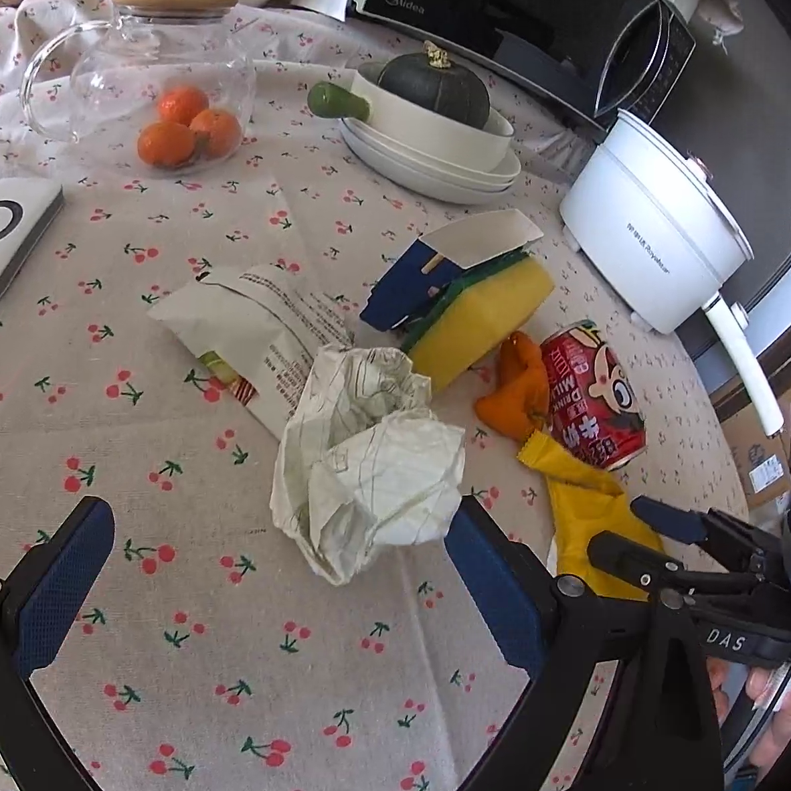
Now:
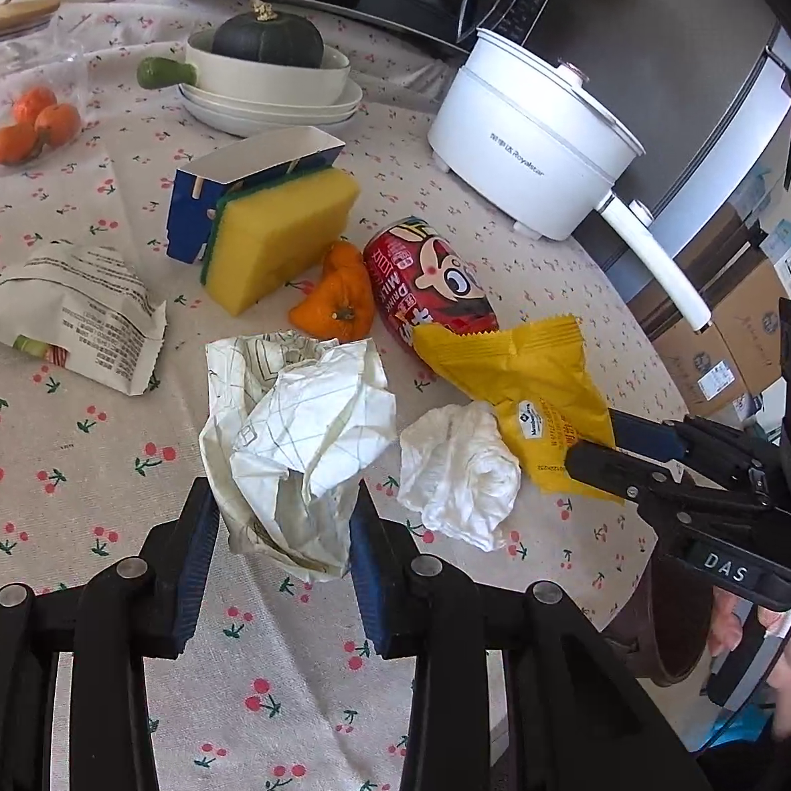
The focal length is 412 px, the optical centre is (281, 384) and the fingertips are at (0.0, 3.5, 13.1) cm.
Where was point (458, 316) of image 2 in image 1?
[620, 429]
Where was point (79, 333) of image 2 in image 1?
[280, 380]
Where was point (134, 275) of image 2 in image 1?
[351, 339]
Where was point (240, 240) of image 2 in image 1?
[471, 329]
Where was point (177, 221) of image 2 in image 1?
[388, 287]
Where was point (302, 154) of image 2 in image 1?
[517, 244]
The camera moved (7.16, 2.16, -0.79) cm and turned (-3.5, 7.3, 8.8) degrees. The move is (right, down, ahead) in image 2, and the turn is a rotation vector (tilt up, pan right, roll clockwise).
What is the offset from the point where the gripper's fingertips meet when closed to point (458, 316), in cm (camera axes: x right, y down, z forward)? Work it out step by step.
Match in image 1: (620, 429)
Lens distortion: too large to triangulate
Depth: about 20.0 cm
Right of the camera: about 9.3 cm
Down from the camera: about -3.6 cm
From the fingertips = (right, down, depth) - fingertips = (9.3, -3.6, 20.0) - (0.0, 3.5, 13.1) = (9.3, -7.1, 6.9) cm
Between the fingers? no
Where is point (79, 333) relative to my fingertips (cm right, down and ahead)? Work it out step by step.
Match in image 1: (280, 380)
Lens distortion: too large to triangulate
Depth: about 16.7 cm
Right of the camera: about -9.0 cm
Down from the camera: about -2.3 cm
From the fingertips = (right, down, depth) - fingertips = (-9.0, -2.3, 16.7) - (0.0, 3.5, 13.1) = (-9.0, -5.8, 3.6) cm
Between the fingers? no
